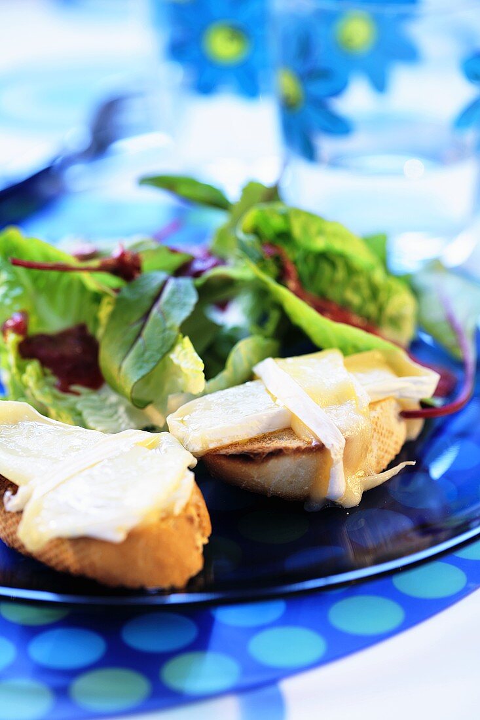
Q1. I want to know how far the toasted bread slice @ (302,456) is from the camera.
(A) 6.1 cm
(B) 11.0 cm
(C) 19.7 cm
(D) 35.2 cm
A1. D

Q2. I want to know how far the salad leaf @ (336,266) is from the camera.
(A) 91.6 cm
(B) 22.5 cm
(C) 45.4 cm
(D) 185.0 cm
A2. C

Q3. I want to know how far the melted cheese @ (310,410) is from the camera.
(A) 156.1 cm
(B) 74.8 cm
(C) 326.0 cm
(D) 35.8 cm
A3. D

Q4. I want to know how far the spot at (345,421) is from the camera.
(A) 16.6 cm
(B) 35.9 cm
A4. B

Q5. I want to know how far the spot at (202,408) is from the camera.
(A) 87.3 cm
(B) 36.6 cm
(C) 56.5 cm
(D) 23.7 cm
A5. B

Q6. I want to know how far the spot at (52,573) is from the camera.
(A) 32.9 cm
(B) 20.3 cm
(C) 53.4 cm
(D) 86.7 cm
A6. A

